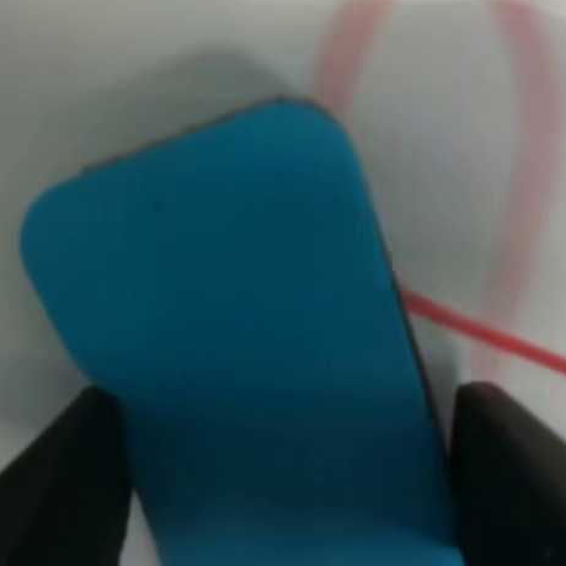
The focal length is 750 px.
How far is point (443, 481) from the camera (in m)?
0.11
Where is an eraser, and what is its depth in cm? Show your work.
Pixel: (247, 346)
Edges: (121, 408), (407, 321)
Apparent size = √((407 - 121)² + (408 - 321)²) = 299 px
Real size ≈ 4.2 cm
Distance from the camera = focal length · real size / apparent size = 750 · 4.2 / 299 = 10.5 cm
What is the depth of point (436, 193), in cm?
11.2
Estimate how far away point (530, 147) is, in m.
0.11
